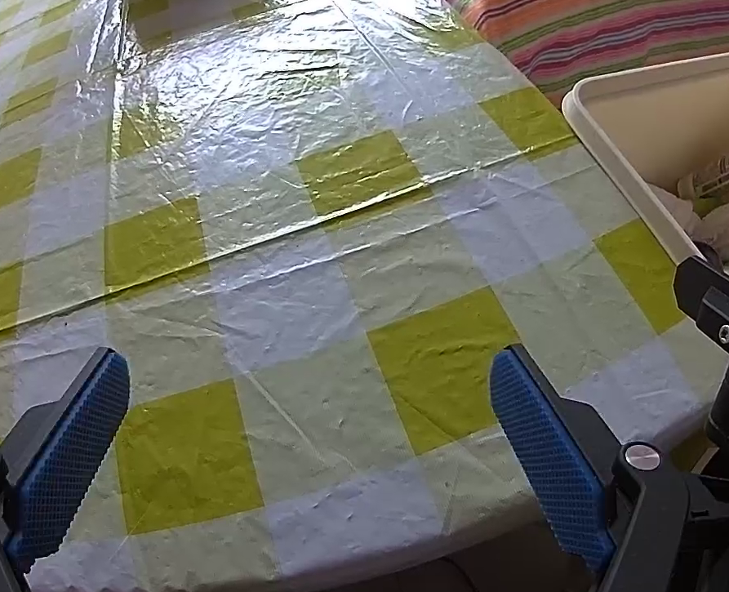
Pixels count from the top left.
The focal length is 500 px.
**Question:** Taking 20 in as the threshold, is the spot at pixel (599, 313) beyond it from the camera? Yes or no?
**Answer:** no

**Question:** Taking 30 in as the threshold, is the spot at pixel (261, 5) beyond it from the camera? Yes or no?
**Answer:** no

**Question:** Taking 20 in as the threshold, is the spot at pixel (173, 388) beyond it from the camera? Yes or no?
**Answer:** no

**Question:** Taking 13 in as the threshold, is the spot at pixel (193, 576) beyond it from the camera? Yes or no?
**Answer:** no

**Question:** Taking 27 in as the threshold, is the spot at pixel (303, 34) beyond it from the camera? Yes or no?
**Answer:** no

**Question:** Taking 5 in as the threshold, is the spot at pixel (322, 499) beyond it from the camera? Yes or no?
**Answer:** yes

